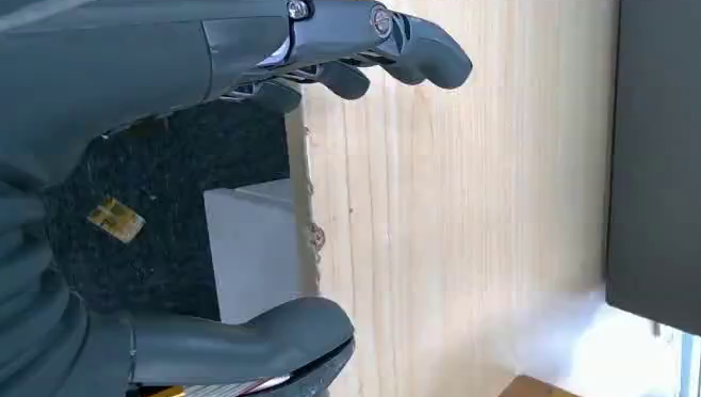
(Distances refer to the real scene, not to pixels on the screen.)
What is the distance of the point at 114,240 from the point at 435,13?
769 millimetres

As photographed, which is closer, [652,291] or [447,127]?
[447,127]

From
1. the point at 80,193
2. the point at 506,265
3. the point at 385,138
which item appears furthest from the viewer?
the point at 80,193

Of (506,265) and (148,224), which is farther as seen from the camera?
(148,224)

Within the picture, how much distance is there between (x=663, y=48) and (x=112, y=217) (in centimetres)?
83.8

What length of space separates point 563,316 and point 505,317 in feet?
0.297

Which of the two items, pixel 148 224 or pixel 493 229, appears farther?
pixel 148 224

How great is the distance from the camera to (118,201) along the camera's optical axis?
827 mm

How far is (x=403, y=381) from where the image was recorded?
26.8 centimetres

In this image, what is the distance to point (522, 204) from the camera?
32.8 cm

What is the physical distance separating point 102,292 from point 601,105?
0.839 m

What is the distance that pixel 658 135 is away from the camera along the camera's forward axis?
0.368 metres

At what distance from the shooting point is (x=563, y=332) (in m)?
0.391

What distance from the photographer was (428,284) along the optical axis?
274 millimetres

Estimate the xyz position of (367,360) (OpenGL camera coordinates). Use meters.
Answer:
(0.009, -0.087, -0.247)

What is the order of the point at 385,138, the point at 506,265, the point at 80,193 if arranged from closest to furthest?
the point at 385,138 → the point at 506,265 → the point at 80,193

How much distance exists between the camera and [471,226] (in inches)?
11.56

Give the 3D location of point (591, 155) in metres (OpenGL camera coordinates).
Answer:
(0.208, 0.037, -0.388)

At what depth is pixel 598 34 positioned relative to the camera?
14.56 inches

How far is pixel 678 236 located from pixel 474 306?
0.198 meters

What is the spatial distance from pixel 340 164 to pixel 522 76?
166mm

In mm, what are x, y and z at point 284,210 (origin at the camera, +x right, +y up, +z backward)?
(-38, -7, -267)

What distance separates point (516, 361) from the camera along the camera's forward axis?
0.348 metres
